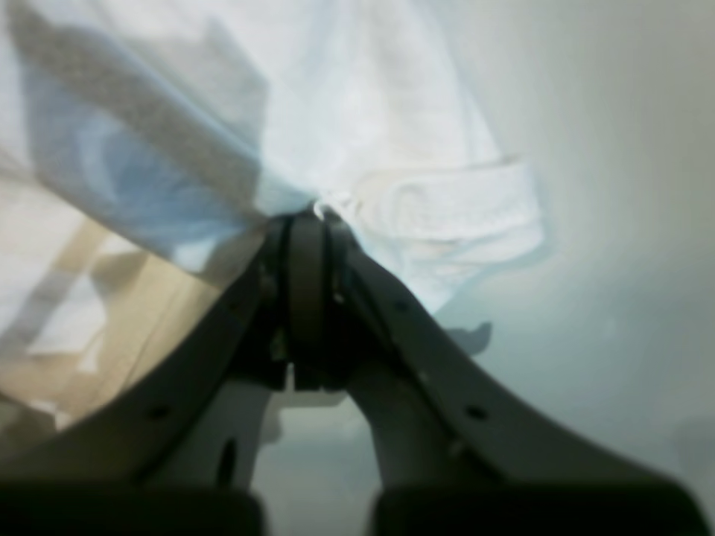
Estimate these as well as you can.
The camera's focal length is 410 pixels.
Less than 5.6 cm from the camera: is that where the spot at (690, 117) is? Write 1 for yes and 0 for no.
0

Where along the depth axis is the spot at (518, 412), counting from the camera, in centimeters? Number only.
5.9

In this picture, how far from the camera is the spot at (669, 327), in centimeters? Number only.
14.0

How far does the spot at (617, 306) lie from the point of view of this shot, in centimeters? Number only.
13.4

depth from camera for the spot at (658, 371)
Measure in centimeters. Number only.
15.0

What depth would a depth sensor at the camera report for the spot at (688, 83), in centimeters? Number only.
10.2

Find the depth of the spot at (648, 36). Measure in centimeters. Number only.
9.6

